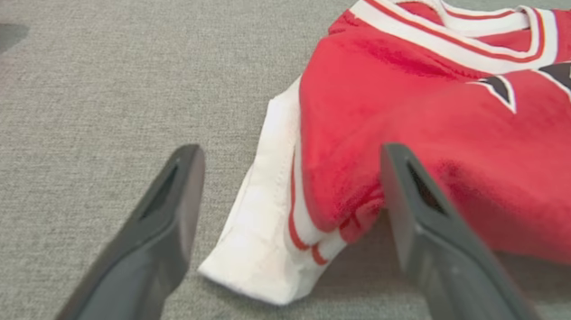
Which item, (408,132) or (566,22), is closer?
(408,132)

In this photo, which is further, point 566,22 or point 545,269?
point 566,22

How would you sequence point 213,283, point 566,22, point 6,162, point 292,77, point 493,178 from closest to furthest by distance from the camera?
point 493,178
point 213,283
point 6,162
point 292,77
point 566,22

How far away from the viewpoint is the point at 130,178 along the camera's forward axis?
18.5 centimetres

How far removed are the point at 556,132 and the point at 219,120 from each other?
143 mm

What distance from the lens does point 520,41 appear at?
0.252m

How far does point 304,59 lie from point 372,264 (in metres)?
0.127

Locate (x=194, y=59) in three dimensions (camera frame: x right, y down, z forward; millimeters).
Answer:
(-50, -56, 243)

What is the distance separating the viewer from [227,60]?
0.243m

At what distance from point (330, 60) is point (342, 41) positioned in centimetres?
2.0

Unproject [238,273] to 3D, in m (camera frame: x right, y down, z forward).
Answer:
(-0.016, 0.038, 0.151)

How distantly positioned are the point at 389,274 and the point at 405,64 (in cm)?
10.1

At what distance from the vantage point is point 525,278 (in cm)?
16.3

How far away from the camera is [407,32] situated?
0.224m

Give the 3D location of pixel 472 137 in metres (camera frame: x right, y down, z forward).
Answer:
(0.066, -0.008, 0.154)

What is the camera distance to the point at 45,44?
25.2 centimetres

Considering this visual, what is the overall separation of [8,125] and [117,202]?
0.074 metres

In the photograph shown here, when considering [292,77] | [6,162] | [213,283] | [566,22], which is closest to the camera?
[213,283]

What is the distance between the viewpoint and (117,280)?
7.3 cm

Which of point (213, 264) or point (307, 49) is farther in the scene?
point (307, 49)

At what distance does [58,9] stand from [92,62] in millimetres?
77

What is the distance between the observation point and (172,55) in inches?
9.66

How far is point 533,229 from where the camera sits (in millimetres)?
138
